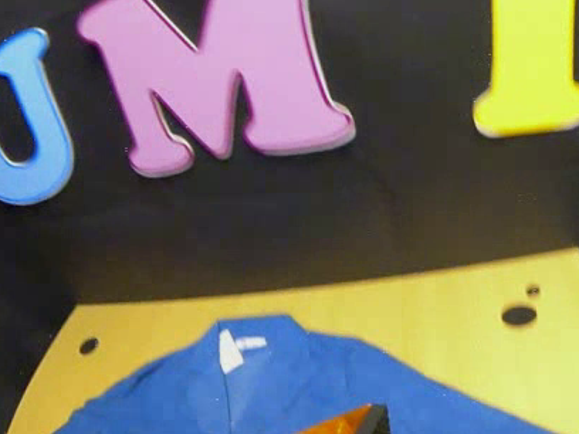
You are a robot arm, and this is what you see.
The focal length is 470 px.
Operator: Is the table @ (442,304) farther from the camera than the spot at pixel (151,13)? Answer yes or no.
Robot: Yes
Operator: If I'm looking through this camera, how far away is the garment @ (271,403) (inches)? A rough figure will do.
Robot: Approximately 23 in
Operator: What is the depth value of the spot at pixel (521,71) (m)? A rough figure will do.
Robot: Approximately 0.47 m
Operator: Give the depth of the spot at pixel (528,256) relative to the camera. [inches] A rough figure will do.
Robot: Approximately 26 in
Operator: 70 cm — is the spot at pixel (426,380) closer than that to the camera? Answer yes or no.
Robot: Yes
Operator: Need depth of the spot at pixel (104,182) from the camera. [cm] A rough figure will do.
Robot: Approximately 72 cm
